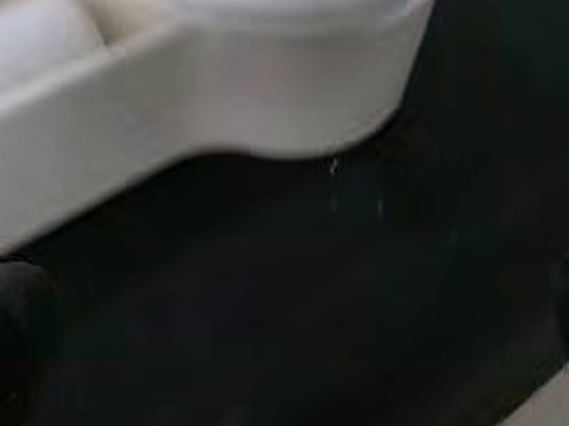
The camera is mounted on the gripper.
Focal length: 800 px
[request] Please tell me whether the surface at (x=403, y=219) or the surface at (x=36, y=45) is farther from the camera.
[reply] The surface at (x=403, y=219).
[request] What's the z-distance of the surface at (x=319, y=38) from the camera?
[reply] 17.9 centimeters.
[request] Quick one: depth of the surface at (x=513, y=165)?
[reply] 22.7 centimeters.
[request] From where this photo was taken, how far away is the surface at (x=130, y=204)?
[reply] 21.0 centimeters.
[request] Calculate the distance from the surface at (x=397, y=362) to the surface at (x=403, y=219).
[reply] 3.9 centimeters.
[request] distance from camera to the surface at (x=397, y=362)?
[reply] 19.8 centimeters.
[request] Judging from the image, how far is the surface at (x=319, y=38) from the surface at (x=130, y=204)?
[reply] 6.8 centimeters.
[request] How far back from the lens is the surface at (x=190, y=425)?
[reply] 18.4 centimeters.
